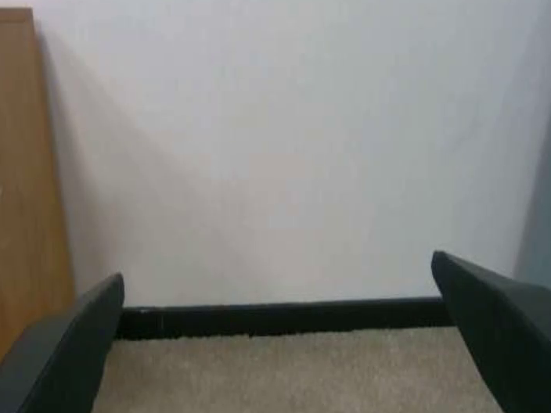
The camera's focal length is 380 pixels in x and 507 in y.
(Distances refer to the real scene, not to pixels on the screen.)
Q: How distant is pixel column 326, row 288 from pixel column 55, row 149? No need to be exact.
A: 51 cm
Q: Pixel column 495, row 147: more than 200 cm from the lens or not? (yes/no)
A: no
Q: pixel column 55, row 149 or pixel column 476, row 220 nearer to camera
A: pixel column 55, row 149
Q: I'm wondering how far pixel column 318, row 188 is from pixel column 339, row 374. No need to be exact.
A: 25 cm
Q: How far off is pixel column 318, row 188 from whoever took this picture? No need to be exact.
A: 68 cm
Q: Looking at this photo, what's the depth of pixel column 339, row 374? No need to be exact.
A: 67 cm
